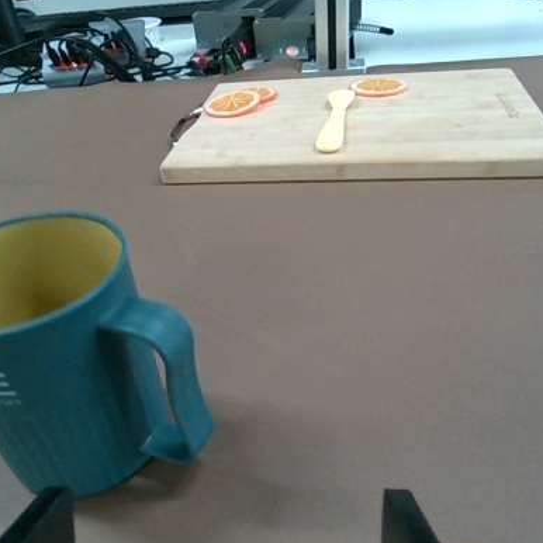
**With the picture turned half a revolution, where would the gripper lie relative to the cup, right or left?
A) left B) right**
A

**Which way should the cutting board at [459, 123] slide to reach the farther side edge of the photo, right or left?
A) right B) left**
B

